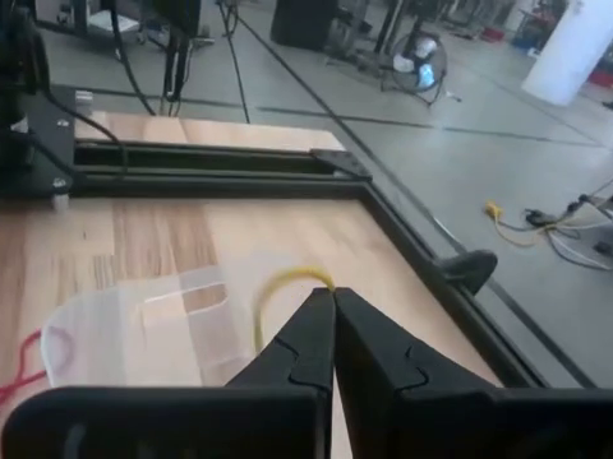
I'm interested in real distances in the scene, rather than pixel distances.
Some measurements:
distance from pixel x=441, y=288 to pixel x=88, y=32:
343 centimeters
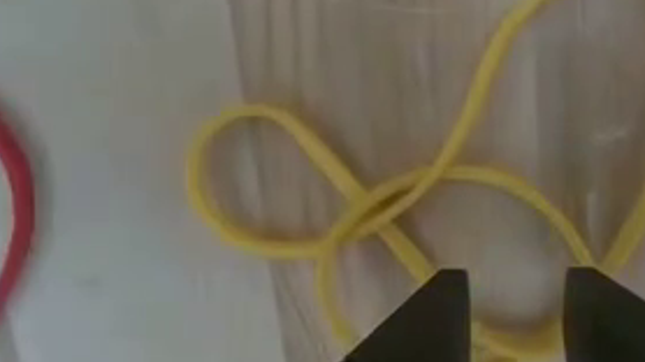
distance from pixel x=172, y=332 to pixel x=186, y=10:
5 centimeters
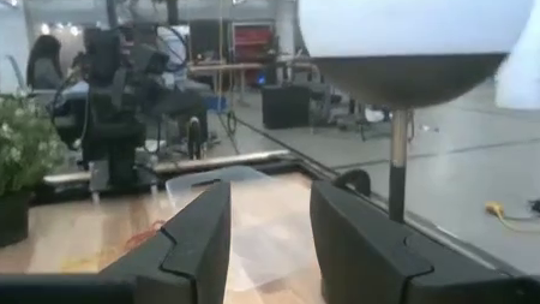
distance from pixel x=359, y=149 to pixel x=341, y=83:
385 centimeters
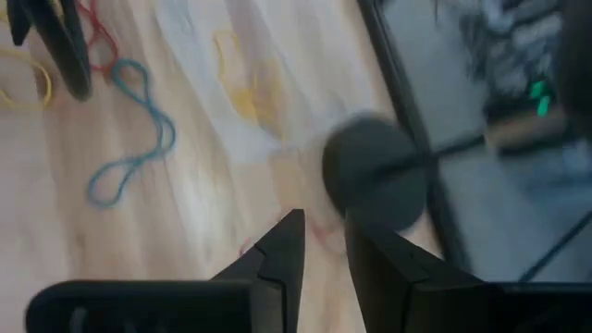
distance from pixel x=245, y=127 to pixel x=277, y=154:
4 centimeters
